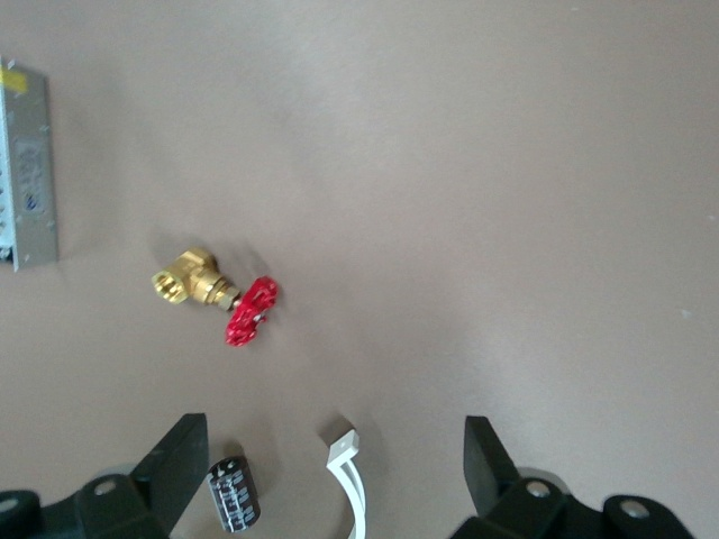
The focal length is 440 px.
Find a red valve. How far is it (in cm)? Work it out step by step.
Pixel: (261, 297)
Opposite edges: (231, 345), (271, 279)
Size in the image = sqrt((271 - 231)^2 + (345 - 279)^2) = 77 px
Actual size ≈ 5.1 cm
Depth = focal length * actual size / size in the image = 440 * 5.1 / 77 = 29.1 cm
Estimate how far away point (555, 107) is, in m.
0.30
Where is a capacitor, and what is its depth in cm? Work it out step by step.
Pixel: (230, 482)
Opposite edges: (214, 500), (254, 488)
Size in the image = sqrt((254 - 214)^2 + (500 - 488)^2) = 42 px
Actual size ≈ 2.9 cm
Depth = focal length * actual size / size in the image = 440 * 2.9 / 42 = 30.4 cm
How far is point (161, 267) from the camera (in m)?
0.32
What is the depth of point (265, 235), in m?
0.31
